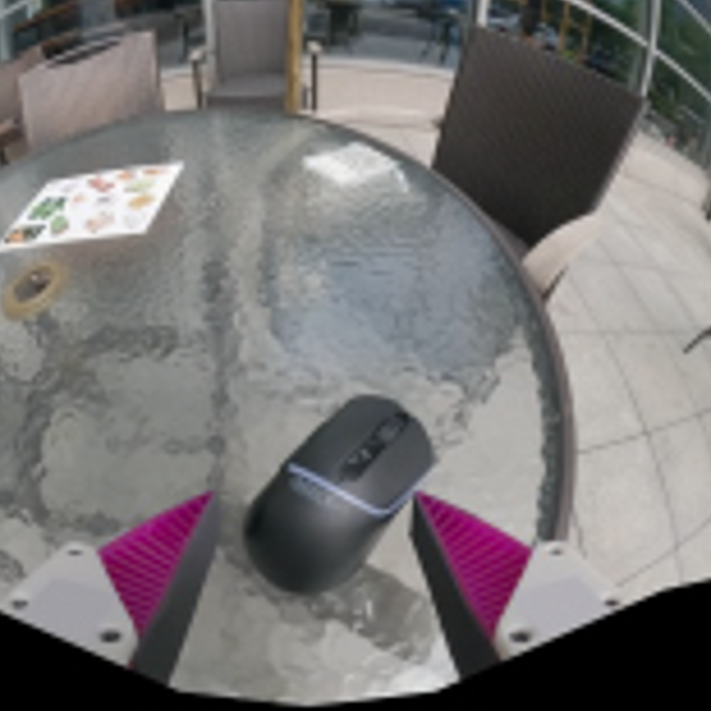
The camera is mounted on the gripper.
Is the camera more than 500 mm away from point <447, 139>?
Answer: yes
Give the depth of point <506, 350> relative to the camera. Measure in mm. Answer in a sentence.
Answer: The range from the camera to point <506, 350> is 295 mm.
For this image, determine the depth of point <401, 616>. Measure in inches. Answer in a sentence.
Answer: Point <401, 616> is at a depth of 7.1 in.
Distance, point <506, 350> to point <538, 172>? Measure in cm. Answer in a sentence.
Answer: The real-world distance between point <506, 350> and point <538, 172> is approximately 78.3 cm.
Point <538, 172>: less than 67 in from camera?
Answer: yes
